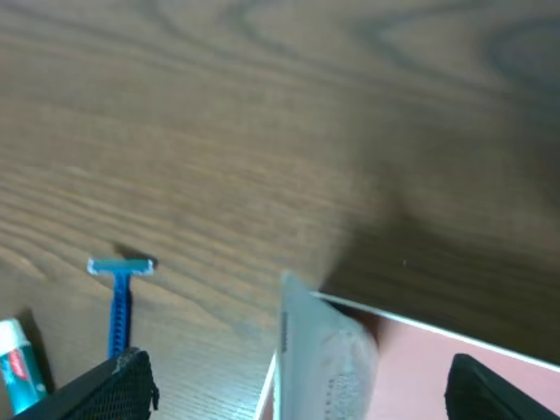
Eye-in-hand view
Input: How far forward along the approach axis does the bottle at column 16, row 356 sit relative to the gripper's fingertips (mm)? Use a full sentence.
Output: To be level with the bottle at column 16, row 356, the gripper must still advance 167 mm.
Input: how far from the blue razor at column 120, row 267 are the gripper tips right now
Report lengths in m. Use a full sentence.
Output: The blue razor at column 120, row 267 lies roughly 0.25 m from the fingertips.
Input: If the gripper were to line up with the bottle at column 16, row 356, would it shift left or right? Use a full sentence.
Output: Relative to my fingers, the bottle at column 16, row 356 is on my left.
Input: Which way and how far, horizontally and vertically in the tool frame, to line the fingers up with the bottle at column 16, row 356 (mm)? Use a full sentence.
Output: The in-plane displacement from the gripper axis to the bottle at column 16, row 356 amounts to 204 mm to the left and 139 mm down.
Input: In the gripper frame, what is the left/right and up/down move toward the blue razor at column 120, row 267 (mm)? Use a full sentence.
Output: To center the blue razor at column 120, row 267 on the tool axis, the gripper moves 130 mm to the left and 82 mm down.
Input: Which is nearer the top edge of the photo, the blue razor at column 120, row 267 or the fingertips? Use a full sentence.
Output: The blue razor at column 120, row 267 is closer to the top edge than the fingertips.
